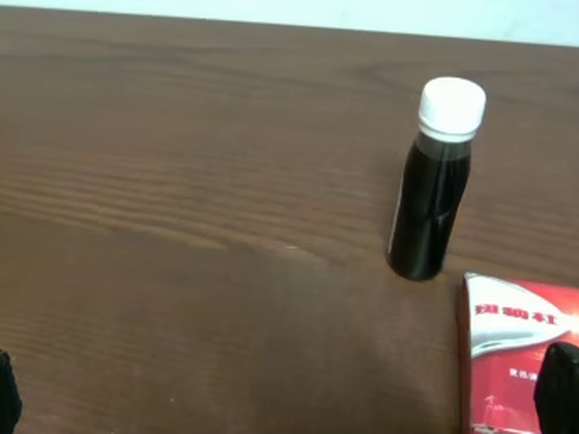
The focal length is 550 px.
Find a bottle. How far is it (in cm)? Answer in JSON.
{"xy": [453, 97], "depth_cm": 25.3}
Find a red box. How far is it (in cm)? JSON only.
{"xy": [520, 314], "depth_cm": 25.7}
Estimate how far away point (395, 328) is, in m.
0.29
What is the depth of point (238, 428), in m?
0.25
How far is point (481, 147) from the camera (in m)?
0.42
